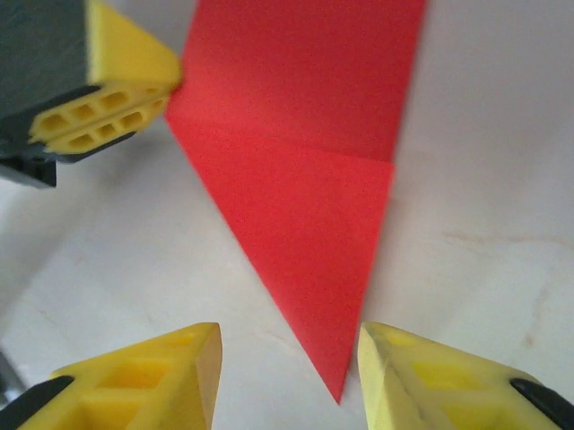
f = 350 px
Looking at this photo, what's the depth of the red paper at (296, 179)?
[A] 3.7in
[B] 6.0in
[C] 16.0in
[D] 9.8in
B
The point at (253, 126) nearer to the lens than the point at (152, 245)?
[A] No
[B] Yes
B
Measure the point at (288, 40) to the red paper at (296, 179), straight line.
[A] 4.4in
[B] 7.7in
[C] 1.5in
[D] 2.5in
D
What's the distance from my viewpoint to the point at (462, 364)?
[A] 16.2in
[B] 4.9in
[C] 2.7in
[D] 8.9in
C
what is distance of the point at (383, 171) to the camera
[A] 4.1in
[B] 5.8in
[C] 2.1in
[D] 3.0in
B
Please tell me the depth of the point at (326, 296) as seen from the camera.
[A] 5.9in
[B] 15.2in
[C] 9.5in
A
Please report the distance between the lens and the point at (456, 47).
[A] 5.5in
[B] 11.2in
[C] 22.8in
A
